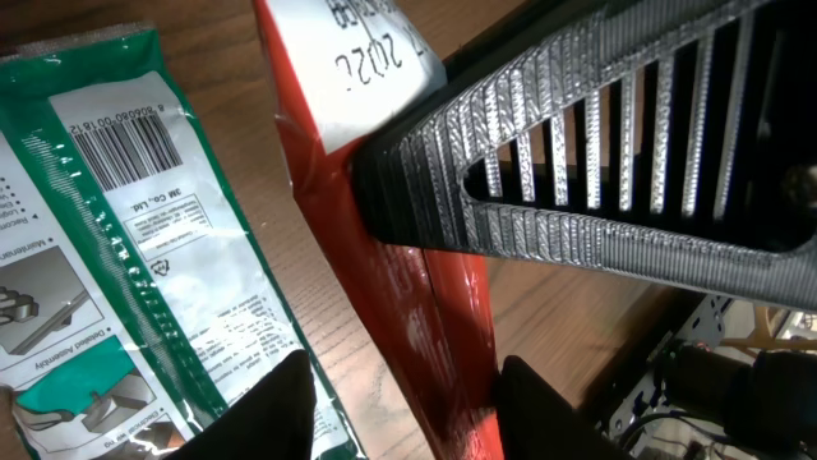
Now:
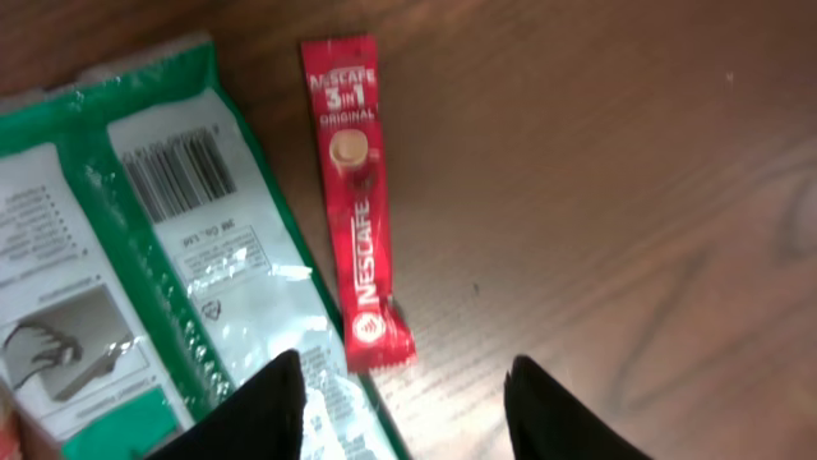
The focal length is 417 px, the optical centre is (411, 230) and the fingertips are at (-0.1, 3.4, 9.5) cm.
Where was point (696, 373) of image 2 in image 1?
[523, 300]
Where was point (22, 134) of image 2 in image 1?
out of view
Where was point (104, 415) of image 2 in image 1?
[62, 365]
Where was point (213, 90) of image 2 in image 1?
[158, 73]
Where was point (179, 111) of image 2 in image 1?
[124, 90]
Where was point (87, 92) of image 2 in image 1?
[24, 65]
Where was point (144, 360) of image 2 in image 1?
[99, 314]
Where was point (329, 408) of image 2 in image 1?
[265, 345]
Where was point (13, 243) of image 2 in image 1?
out of view
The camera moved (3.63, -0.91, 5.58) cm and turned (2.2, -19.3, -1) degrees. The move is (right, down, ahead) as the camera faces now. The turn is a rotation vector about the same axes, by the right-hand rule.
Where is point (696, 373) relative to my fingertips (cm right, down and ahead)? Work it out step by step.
Same point in image 1: (523, 300)
Lens distortion: small
Without the rotation = (523, 300) rotated by (-2.2, 19.3, 1) degrees = (696, 334)
Disparity in y = 334 - 373 = -39 px
Pixels from centre = 334 - 230 = 104 px
Depth = (focal length * move down - pixels from centre * move ahead) / disparity = (417 * (-0.91) - 104 * 5.58) / (-39) = (-379.47 - 580.32) / (-39) = -959.79 / (-39) = 24.6 cm
Right of the camera ≈ 17.0 cm
Down from the camera ≈ 8.6 cm
Offset = (right, down, depth) - fingertips = (17.0, 8.6, 24.6) - (-0.1, 3.4, 9.5) = (17.1, 5.2, 15.1) cm
If I closed now, would that point be between the fingertips? no
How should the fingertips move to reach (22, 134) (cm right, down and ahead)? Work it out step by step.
Same point in image 1: out of view, so can't triangulate
Estimated depth ≈ 16.6 cm
Right of the camera ≈ -15.8 cm
Down from the camera ≈ -3.9 cm
Offset = (right, down, depth) - fingertips = (-15.8, -3.9, 16.6) - (-0.1, 3.4, 9.5) = (-15.7, -7.3, 7.1) cm
If I closed now, would that point be between the fingertips? no
